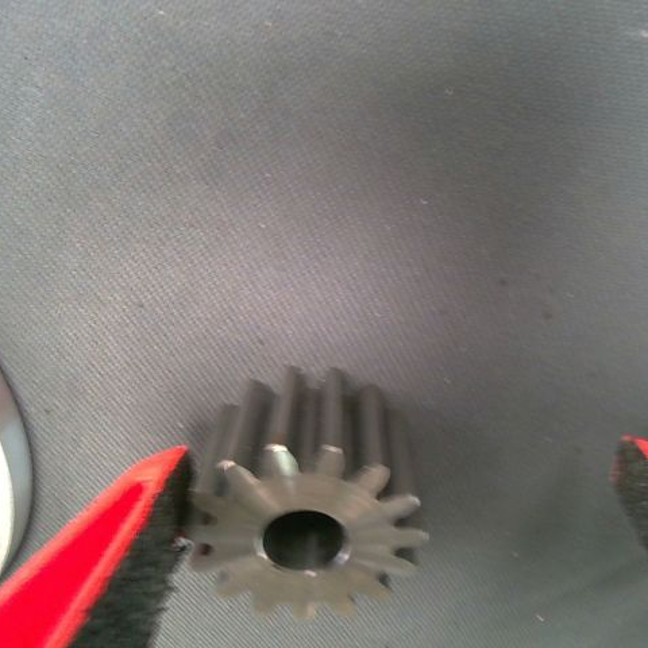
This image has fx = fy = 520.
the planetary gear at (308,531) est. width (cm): 3.4
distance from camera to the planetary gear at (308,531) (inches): 3.4
